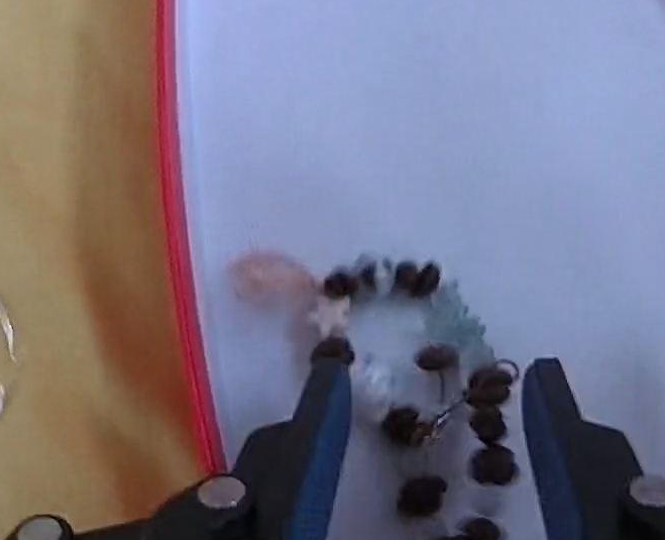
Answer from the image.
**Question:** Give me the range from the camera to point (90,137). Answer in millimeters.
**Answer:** Maybe 162 millimeters.

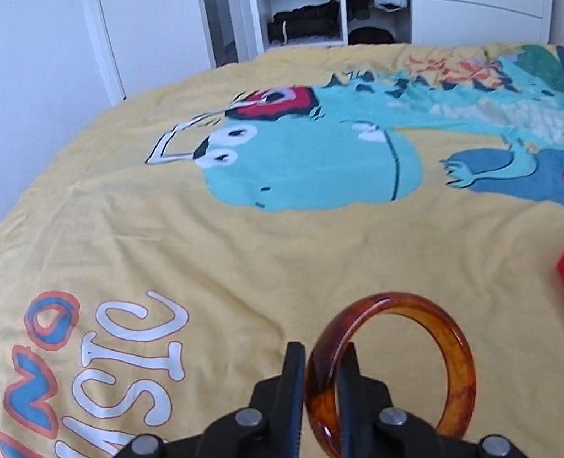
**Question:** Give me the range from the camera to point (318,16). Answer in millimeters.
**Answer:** Maybe 1333 millimeters.

